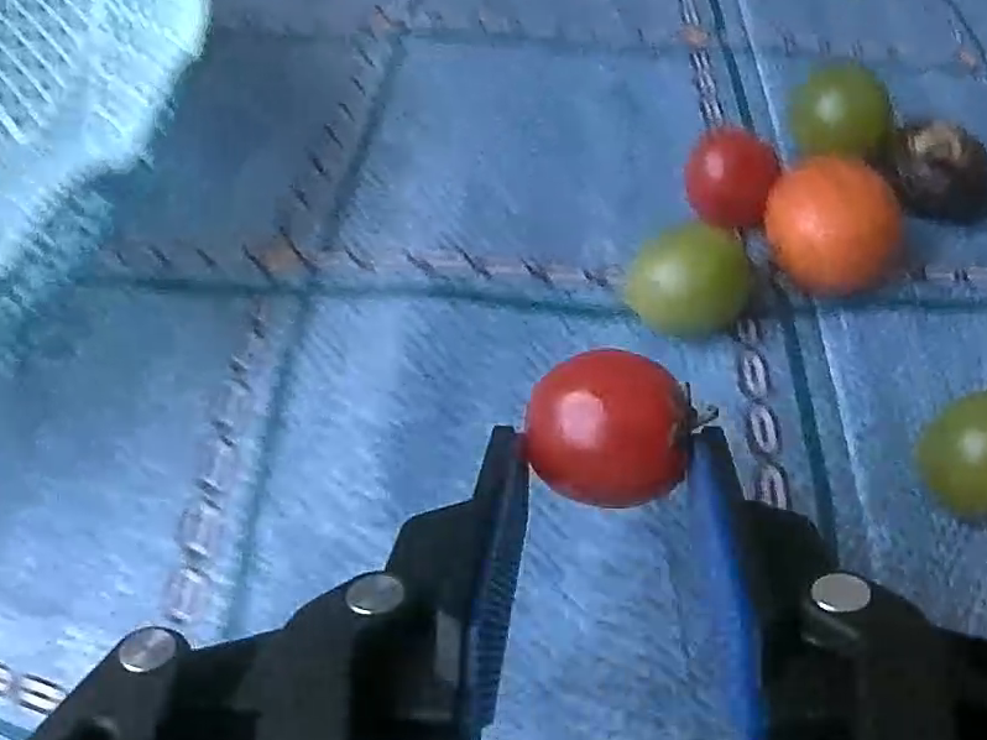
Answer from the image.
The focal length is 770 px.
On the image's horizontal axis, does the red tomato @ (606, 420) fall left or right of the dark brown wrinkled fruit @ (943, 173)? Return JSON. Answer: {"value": "left"}
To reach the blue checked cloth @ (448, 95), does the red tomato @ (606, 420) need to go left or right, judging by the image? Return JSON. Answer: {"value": "left"}
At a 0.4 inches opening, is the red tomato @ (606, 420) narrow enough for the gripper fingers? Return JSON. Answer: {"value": false}
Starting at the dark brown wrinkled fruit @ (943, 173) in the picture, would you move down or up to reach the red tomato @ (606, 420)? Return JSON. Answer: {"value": "down"}
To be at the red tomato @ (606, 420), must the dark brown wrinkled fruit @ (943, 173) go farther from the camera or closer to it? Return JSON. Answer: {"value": "closer"}
